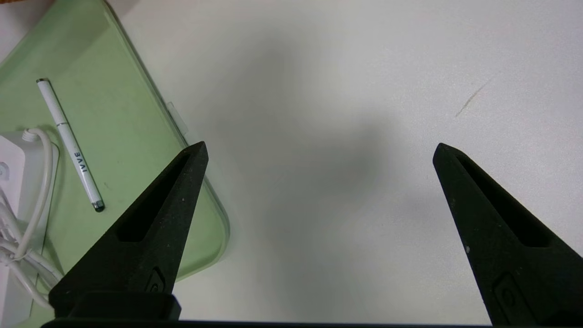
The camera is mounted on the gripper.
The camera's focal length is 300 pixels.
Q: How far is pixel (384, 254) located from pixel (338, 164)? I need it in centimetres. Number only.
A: 7.6
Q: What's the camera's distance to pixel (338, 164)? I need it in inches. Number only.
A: 8.6
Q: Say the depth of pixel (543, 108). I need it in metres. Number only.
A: 0.177
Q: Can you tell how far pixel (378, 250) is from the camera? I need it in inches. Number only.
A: 8.7
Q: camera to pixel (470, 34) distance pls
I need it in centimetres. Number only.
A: 18.2
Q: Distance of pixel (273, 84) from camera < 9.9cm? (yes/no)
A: No
